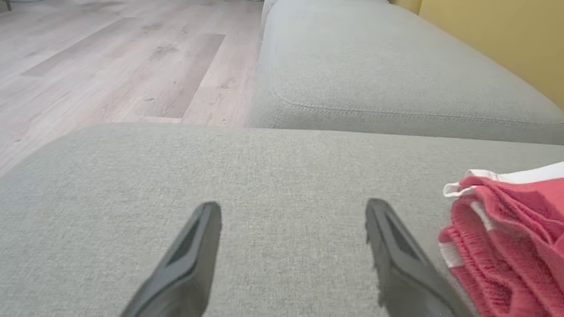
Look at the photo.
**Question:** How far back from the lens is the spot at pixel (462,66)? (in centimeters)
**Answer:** 74.6 cm.

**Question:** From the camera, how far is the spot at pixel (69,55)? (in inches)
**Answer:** 70.3 in.

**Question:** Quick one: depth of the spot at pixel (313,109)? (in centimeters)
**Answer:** 59.4 cm.

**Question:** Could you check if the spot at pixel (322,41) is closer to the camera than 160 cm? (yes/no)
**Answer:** Yes.

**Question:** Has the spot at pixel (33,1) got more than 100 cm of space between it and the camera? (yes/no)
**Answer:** Yes.

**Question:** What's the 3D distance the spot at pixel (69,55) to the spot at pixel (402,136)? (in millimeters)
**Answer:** 1825 mm.

